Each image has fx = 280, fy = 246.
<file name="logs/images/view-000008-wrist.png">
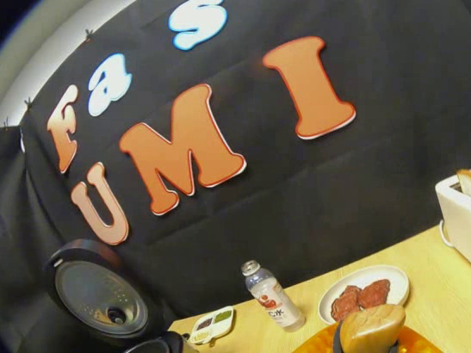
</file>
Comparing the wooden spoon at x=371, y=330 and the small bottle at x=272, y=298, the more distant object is the small bottle.
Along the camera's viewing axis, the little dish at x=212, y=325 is 0.71 metres out.
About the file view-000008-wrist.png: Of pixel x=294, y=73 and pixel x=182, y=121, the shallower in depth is pixel x=294, y=73.
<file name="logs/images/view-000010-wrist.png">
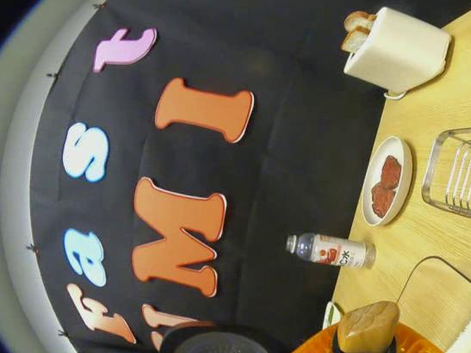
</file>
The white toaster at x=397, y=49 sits 0.34 metres from the camera.
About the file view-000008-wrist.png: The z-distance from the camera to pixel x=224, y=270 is 0.83 metres.
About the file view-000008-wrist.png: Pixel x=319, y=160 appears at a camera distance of 0.69 metres.
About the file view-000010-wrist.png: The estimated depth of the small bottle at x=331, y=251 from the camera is 0.49 metres.
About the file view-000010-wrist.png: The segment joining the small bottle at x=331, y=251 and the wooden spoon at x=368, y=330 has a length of 0.43 metres.
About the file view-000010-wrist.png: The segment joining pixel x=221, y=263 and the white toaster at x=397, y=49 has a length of 0.77 metres.
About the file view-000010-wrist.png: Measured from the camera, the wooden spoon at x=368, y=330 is 0.09 metres away.
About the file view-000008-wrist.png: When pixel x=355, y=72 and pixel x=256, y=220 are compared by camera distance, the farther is pixel x=256, y=220.
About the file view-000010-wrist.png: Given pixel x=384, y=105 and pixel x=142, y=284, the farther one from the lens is pixel x=142, y=284.
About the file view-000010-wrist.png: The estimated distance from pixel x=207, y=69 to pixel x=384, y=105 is 0.55 metres.
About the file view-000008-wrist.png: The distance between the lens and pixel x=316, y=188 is 0.70 metres.
